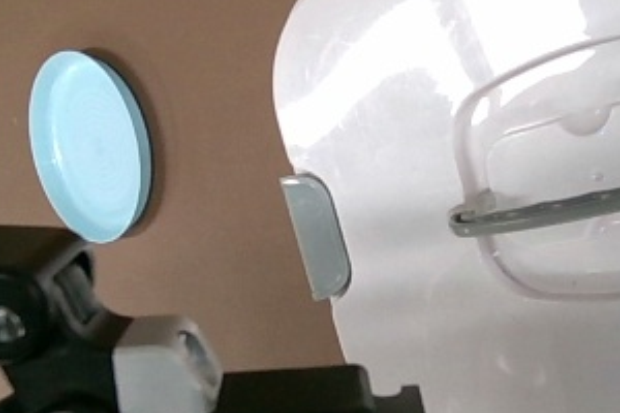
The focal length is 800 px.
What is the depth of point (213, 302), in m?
0.715
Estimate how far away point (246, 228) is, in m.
0.666
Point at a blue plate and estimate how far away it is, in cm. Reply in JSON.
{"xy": [91, 147], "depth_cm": 76.6}
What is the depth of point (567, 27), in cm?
30.1
